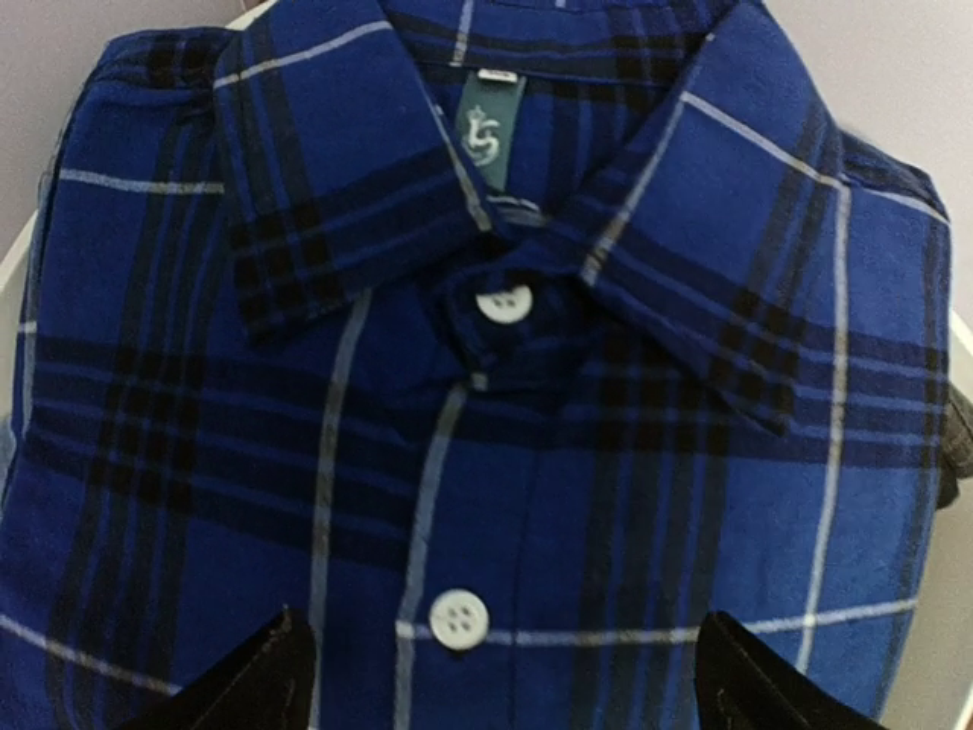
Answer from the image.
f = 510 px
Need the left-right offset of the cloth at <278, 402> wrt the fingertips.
Left 50 millimeters.
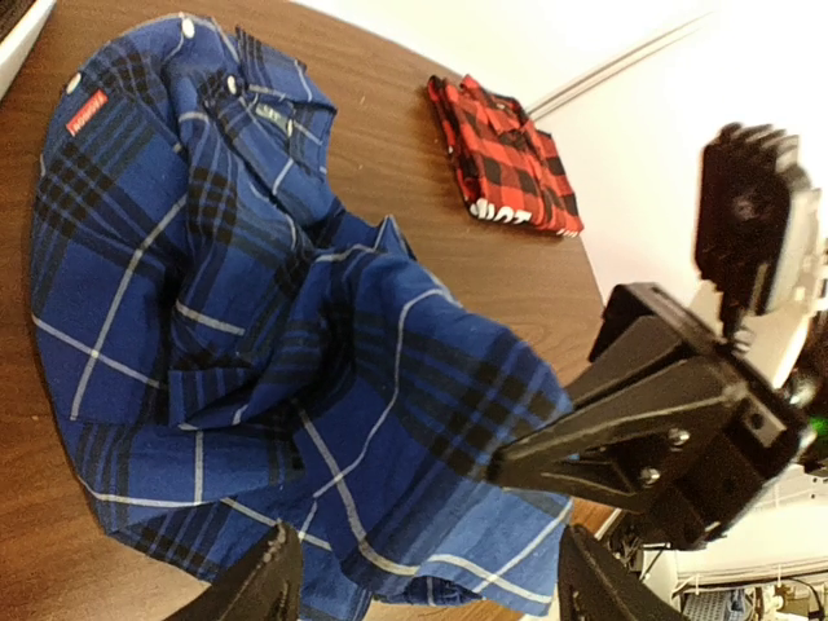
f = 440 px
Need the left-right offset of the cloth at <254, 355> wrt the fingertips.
Left 86 millimeters.
